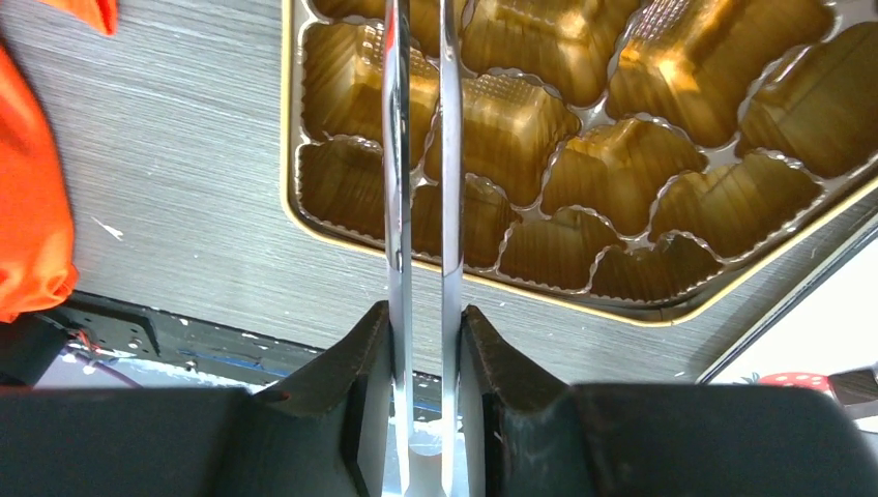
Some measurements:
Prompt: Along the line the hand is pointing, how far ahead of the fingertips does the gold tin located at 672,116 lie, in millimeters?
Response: 40

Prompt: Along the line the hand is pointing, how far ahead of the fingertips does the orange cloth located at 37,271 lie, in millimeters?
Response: 109

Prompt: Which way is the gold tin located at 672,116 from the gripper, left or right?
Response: right

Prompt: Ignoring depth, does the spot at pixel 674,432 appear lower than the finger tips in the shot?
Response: yes

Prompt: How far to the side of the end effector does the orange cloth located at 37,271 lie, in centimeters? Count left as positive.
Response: 27.5

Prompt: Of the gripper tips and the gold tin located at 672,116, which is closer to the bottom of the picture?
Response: the gripper tips

